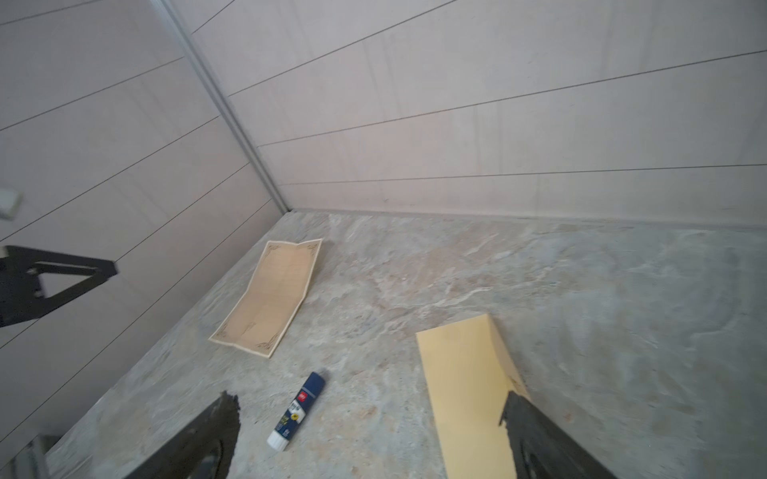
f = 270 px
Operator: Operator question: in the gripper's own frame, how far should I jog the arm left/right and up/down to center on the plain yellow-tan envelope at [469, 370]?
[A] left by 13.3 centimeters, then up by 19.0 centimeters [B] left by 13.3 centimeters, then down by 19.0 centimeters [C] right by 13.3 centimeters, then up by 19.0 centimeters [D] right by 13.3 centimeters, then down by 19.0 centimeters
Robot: [D] right by 13.3 centimeters, then down by 19.0 centimeters
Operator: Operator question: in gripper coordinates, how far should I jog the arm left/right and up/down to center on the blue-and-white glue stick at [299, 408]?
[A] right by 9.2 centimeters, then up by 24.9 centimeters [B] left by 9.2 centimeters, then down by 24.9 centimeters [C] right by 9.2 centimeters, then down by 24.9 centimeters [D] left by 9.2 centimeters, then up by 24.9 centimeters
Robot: [B] left by 9.2 centimeters, then down by 24.9 centimeters
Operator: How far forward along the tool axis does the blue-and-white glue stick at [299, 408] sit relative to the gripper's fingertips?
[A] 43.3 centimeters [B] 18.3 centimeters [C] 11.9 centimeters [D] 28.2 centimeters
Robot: [B] 18.3 centimeters
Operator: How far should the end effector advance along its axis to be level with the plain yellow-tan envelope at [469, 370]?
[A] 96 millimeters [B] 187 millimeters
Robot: [B] 187 millimeters
